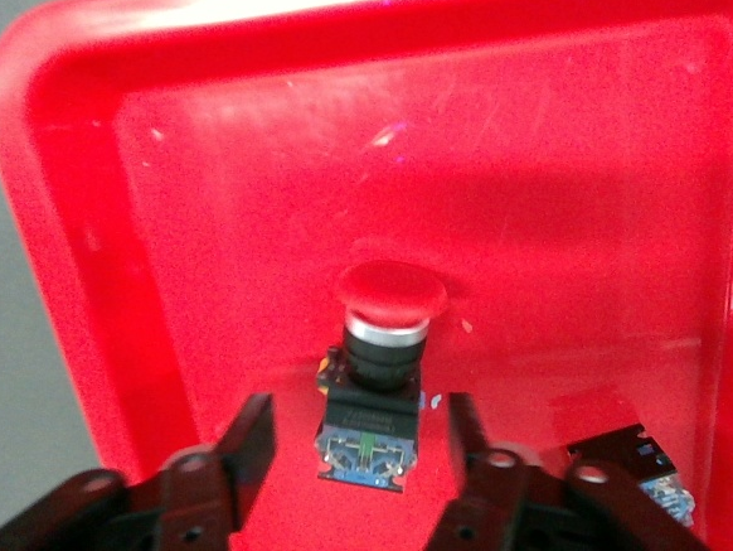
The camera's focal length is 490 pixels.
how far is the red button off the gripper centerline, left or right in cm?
About 1.1cm to the right.
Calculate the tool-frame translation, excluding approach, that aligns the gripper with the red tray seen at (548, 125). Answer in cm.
You'd move 6.4cm to the right and 10.6cm up.
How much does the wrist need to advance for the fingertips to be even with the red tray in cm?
It's 1.2cm.
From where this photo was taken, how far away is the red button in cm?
Roughly 16.5cm from the viewpoint.
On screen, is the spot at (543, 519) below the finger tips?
Yes.
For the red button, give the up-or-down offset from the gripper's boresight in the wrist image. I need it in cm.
Target offset 4.9cm up.
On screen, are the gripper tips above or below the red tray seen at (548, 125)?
The gripper tips appear below the red tray seen at (548, 125) in the shot.
